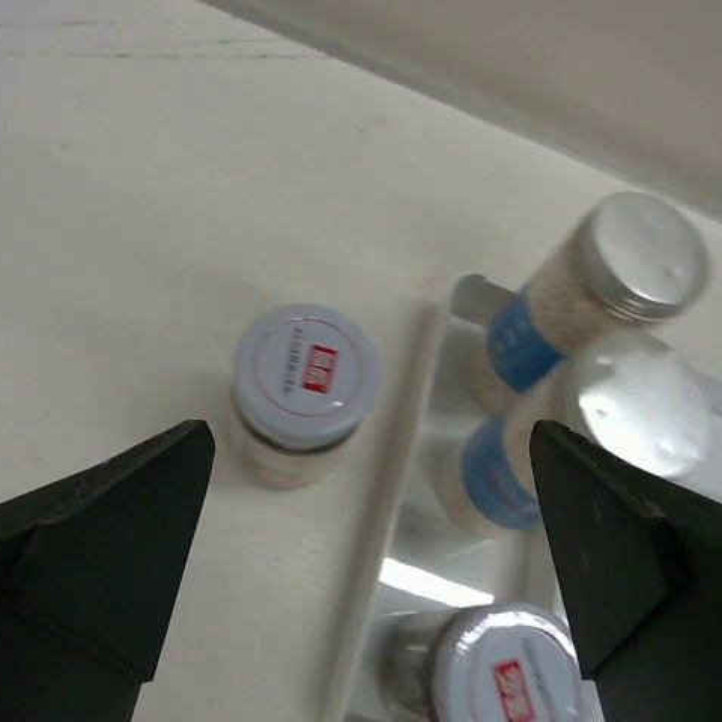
Horizontally, the tray at (420, 564) is offset from the gripper to the right.
For the fingertips to be even with the tray at (420, 564), the arm must advance 3.8 cm.
